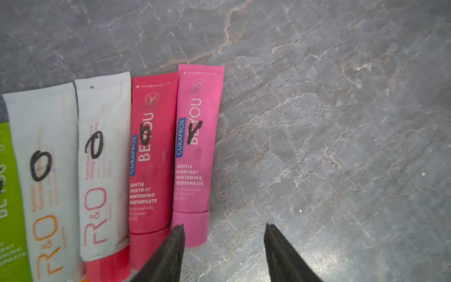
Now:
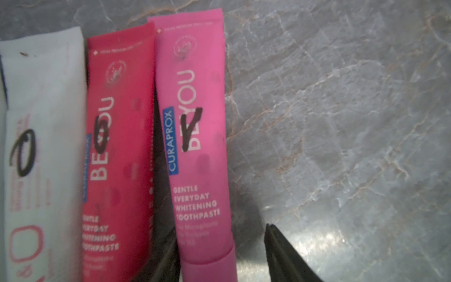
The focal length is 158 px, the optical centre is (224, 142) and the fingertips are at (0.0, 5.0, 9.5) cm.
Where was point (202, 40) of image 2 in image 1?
[209, 82]
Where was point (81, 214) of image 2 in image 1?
[129, 183]
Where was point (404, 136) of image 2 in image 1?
[335, 140]
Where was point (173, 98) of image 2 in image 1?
[186, 113]
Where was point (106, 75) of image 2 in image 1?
[145, 100]
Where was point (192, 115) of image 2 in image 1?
[196, 124]
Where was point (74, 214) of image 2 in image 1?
[125, 183]
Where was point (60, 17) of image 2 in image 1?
[115, 65]
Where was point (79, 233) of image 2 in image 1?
[127, 194]
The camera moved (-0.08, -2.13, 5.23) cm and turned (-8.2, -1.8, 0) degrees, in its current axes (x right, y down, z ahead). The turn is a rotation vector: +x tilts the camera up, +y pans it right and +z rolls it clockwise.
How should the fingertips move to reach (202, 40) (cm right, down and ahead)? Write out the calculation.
Match in image 1: (209, 82)
Lens distortion: small
Corrected for the turn = (209, 82) rotated by (8.2, 1.8, 0) degrees = (213, 55)
Shift in y = 55 - 40 = 15 px
Pixels from centre = 55 - 142 = -87 px
Depth = (focal length * move down - pixels from centre * move ahead) / shift = (158 * (-2.13) - (-87) * 5.23) / 15 = (-336.54 - (-455.01)) / 15 = 118.47 / 15 = 7.9 cm
Right of the camera ~ -1.1 cm
Down from the camera ~ -4.7 cm
Offset = (right, down, depth) - fingertips = (-1.1, -4.7, 7.9) - (0.0, 5.0, 9.5) = (-1.1, -9.7, -1.6) cm
Would closing now pinch that exact spot? no
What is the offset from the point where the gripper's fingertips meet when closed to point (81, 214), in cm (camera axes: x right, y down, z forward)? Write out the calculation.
Match in image 1: (129, 183)
Lens distortion: small
Corrected for the turn = (129, 183) rotated by (8.2, 1.8, 0) degrees = (138, 159)
Shift in x = 138 - 81 = 57 px
Pixels from centre = 138 - 224 = -86 px
Depth = (focal length * move right - pixels from centre * move ahead) / shift = (158 * (-0.08) - (-86) * 5.23) / 57 = (-12.64 - (-449.78)) / 57 = 437.14 / 57 = 7.7 cm
Right of the camera ~ -7.0 cm
Down from the camera ~ 3.3 cm
Offset = (right, down, depth) - fingertips = (-7.0, 3.3, 7.7) - (0.0, 5.0, 9.5) = (-7.0, -1.7, -1.8) cm
Would closing now pinch that exact spot? no
